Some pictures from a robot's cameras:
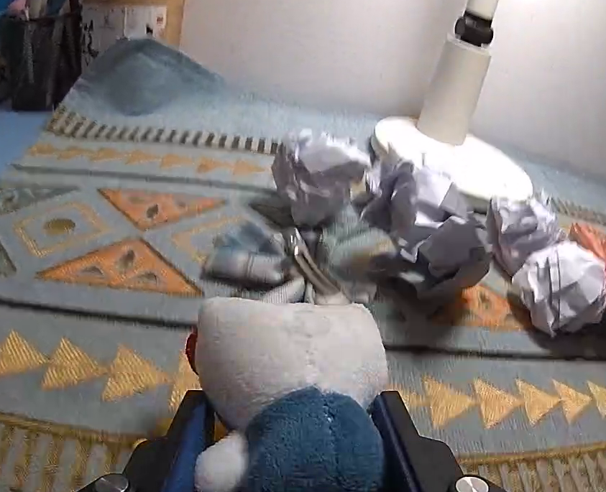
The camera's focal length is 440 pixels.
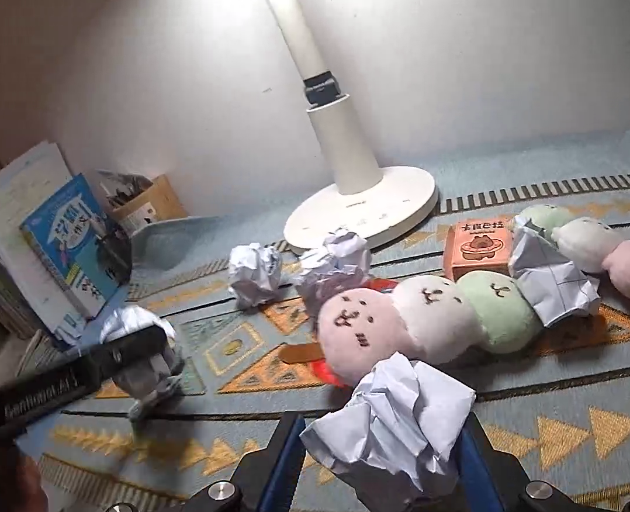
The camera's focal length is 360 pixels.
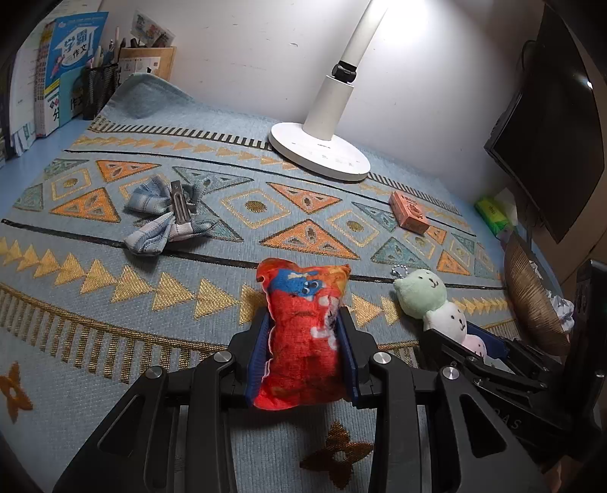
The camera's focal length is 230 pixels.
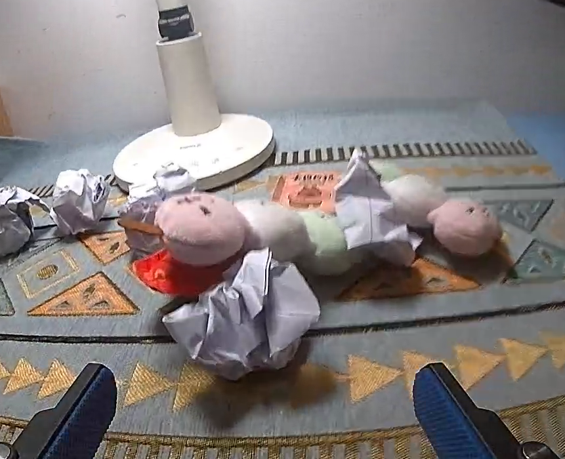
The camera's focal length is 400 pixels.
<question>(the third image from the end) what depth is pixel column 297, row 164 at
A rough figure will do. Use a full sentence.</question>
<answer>Looking through the camera, pixel column 297, row 164 is about 443 millimetres away.</answer>
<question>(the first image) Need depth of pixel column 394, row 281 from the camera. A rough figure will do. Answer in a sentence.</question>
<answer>The distance between the camera and pixel column 394, row 281 comes out to 236 millimetres.</answer>
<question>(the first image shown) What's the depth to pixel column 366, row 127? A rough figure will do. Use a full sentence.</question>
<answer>Along the camera's viewing axis, pixel column 366, row 127 is 418 millimetres out.</answer>
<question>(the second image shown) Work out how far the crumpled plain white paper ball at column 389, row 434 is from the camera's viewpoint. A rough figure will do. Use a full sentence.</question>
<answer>Relative to the camera, the crumpled plain white paper ball at column 389, row 434 sits at a depth of 97 millimetres.</answer>
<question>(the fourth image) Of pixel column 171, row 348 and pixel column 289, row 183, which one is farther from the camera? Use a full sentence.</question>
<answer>Out of pixel column 289, row 183 and pixel column 171, row 348, the one further from the camera is pixel column 289, row 183.</answer>
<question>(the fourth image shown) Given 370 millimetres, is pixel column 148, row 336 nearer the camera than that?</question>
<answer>Yes</answer>
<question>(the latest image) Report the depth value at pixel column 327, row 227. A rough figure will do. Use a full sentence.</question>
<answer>The image puts pixel column 327, row 227 at a depth of 208 millimetres.</answer>
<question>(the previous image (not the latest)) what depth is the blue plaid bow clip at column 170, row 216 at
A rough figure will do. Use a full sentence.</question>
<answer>Along the camera's viewing axis, the blue plaid bow clip at column 170, row 216 is 139 millimetres out.</answer>
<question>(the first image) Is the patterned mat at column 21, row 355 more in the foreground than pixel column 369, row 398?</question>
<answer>No</answer>
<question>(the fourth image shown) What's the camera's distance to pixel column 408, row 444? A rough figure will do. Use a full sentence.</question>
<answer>The distance from the camera to pixel column 408, row 444 is 140 millimetres.</answer>
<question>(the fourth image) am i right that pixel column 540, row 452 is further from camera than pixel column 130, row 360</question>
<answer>No</answer>
